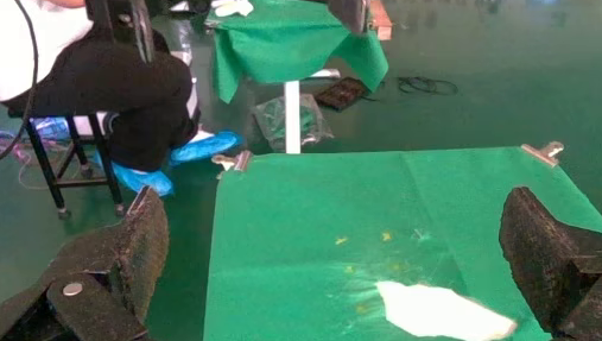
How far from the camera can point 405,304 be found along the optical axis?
2.135 feet

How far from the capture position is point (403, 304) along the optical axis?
65.1 centimetres

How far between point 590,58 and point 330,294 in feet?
8.970

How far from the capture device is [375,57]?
177.4cm

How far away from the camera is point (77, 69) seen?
54.08 inches

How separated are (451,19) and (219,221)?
290.6 centimetres

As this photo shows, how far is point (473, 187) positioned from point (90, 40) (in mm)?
1075

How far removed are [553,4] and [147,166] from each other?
3.088 meters

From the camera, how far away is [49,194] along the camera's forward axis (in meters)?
1.867

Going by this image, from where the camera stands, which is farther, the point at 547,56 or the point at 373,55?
the point at 547,56

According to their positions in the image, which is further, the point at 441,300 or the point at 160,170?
the point at 160,170

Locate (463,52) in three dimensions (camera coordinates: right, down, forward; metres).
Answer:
(0.897, -0.649, 2.856)

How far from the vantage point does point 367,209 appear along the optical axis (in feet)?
2.656

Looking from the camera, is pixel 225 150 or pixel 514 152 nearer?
pixel 514 152

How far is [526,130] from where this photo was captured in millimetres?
2196

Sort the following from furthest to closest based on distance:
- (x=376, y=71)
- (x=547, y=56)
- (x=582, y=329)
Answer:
(x=547, y=56) > (x=376, y=71) > (x=582, y=329)

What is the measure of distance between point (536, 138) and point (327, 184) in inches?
62.35

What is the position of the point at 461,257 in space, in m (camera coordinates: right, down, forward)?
(0.223, 0.121, 0.721)

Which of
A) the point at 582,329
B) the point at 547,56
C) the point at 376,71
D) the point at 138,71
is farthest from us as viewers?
the point at 547,56

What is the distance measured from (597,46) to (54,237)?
2.945m

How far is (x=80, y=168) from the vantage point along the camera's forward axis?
191.7cm

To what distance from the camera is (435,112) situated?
7.528 feet

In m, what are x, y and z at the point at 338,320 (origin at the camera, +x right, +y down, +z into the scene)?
(0.046, 0.182, 0.630)
